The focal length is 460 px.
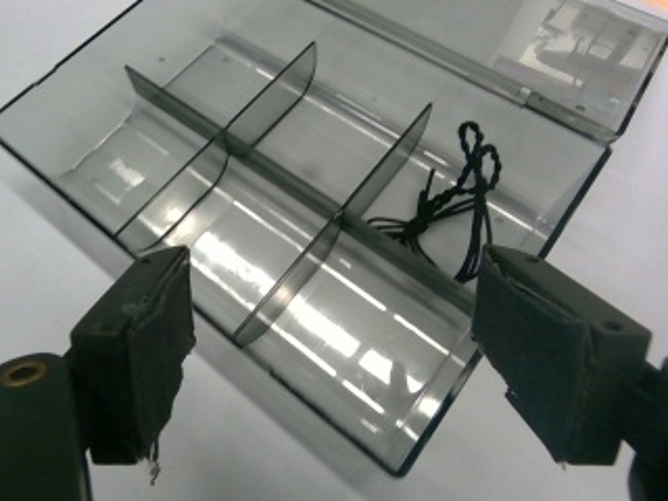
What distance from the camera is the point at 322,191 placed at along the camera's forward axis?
192mm

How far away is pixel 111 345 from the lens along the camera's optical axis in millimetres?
63

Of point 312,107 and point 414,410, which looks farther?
point 312,107

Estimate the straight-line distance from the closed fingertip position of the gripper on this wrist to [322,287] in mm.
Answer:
62

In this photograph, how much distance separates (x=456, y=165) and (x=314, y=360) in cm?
10.0

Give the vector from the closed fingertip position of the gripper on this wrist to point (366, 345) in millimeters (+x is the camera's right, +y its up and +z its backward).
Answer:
(12, -28, -53)

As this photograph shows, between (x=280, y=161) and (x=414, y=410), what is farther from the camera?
(x=280, y=161)

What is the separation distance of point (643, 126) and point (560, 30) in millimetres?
62

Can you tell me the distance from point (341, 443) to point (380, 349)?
35mm

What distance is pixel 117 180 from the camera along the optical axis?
19.4 centimetres

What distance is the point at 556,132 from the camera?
0.669 ft

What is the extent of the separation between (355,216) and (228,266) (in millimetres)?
54

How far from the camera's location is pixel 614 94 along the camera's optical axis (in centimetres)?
21.3

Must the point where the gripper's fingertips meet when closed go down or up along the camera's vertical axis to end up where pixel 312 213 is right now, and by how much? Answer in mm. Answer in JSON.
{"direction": "up", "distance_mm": 21}

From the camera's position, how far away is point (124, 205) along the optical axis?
0.620ft

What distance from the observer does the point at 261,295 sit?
6.84 inches

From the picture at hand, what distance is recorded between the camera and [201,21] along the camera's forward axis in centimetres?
22.9

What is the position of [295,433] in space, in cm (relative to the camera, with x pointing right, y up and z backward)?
(-1.4, -6.3, -15.6)

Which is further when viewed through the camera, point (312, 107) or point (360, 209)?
point (312, 107)

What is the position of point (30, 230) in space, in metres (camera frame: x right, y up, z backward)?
(-0.131, 0.009, -0.185)

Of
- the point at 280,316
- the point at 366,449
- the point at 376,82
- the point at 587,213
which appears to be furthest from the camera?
the point at 376,82

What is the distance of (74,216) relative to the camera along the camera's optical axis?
7.39 inches

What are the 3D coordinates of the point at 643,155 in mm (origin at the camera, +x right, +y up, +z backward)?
(132, 41, -205)

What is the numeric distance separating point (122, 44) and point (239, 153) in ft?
0.248

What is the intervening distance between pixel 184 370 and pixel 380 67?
161 millimetres

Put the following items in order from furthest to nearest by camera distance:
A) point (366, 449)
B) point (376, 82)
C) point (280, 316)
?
point (376, 82) → point (280, 316) → point (366, 449)

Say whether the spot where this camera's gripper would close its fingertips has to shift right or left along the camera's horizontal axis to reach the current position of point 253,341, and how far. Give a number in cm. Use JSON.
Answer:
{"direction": "left", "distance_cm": 2.9}
